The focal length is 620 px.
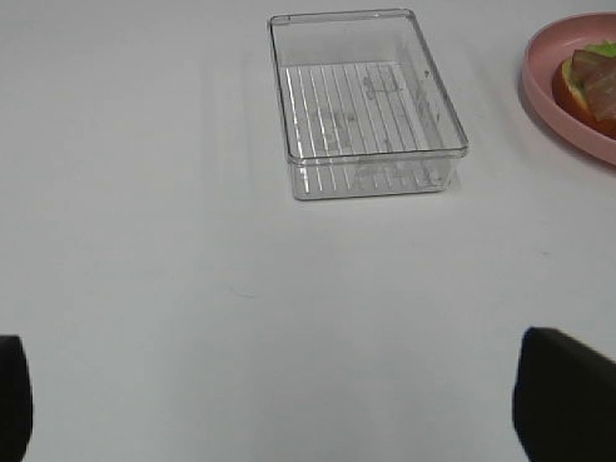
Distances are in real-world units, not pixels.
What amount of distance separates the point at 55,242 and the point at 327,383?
0.221 metres

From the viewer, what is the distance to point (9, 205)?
462mm

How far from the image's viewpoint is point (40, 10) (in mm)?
635

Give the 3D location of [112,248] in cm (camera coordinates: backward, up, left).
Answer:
(-44.1, -1.3, 14.2)

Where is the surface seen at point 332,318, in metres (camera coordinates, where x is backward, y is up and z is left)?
(-0.412, -0.058, -0.016)

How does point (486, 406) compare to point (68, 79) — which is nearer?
point (486, 406)

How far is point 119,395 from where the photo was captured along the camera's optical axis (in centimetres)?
37.1

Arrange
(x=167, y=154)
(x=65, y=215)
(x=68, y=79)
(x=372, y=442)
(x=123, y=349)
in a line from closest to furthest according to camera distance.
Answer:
(x=372, y=442) < (x=123, y=349) < (x=65, y=215) < (x=167, y=154) < (x=68, y=79)

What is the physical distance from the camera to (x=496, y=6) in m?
0.666

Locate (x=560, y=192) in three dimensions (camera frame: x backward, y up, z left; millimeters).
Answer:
(-497, 31, -196)

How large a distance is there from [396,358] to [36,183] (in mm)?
305

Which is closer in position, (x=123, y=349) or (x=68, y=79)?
(x=123, y=349)

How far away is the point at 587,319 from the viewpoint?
422 millimetres

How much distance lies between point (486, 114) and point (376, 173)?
0.147 meters

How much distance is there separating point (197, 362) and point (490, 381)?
180 millimetres

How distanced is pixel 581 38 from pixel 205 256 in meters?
0.426

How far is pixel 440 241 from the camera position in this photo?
18.12 inches

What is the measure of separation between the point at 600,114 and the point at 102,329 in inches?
16.62

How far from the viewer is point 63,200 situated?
1.536ft

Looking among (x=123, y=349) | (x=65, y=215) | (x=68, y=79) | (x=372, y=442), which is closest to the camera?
(x=372, y=442)

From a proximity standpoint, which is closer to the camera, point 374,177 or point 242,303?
point 242,303

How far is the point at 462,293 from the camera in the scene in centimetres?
43.1

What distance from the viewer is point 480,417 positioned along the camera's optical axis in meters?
0.374
